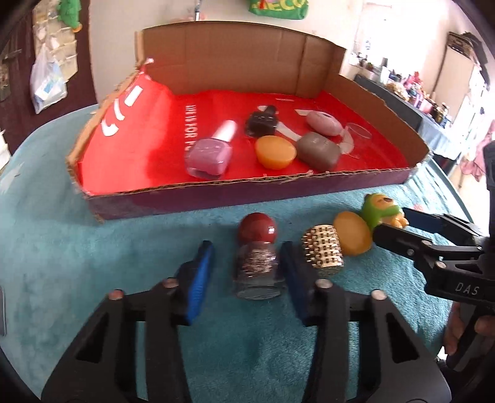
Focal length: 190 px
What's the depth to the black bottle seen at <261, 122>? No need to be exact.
About 19 centimetres.
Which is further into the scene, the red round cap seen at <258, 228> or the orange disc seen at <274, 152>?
It would be the orange disc.
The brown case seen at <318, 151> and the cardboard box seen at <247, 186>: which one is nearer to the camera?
The cardboard box is closest.
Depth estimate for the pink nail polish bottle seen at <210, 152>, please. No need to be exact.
Close to 15 centimetres.
